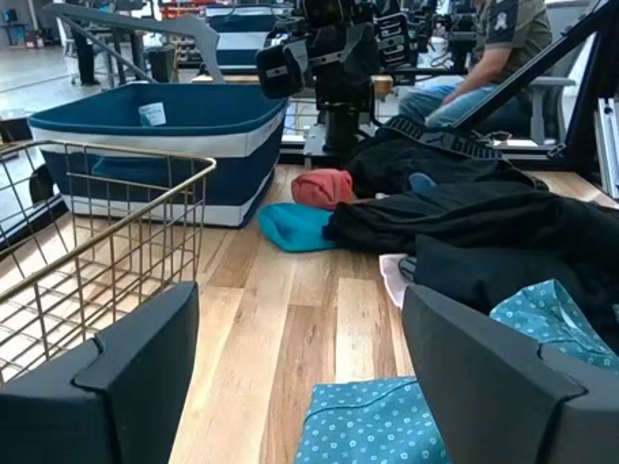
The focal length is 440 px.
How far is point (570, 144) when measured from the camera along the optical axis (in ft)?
2.485

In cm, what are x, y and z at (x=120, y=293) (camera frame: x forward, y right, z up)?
(37.4, -16.8, -5.4)

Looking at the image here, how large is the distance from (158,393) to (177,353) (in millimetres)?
11

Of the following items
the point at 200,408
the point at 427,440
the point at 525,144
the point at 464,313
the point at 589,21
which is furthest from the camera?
the point at 525,144

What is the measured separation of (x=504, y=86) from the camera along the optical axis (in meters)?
0.706

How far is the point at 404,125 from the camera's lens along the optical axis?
0.753 metres

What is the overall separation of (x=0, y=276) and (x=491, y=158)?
2.244 ft

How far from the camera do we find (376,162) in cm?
66.4

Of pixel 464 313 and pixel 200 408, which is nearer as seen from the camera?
pixel 464 313

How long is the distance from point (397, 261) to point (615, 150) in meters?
0.448

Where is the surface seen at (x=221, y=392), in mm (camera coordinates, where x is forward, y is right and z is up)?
(307, -63, -114)

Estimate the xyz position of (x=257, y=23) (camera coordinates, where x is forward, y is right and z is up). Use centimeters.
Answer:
(188.3, -22.6, 89.6)

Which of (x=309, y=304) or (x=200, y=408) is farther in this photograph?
(x=309, y=304)

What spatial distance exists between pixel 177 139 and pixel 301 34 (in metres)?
0.223

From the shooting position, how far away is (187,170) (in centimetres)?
46.9

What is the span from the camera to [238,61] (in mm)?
1962

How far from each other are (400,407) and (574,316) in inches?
5.44

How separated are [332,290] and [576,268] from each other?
0.637 feet

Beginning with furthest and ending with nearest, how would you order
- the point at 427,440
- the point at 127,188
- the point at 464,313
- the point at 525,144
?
the point at 525,144 > the point at 127,188 > the point at 427,440 > the point at 464,313

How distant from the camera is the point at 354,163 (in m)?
0.678

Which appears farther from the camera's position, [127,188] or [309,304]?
[127,188]

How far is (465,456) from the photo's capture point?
0.084 metres

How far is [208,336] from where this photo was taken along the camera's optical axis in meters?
0.359
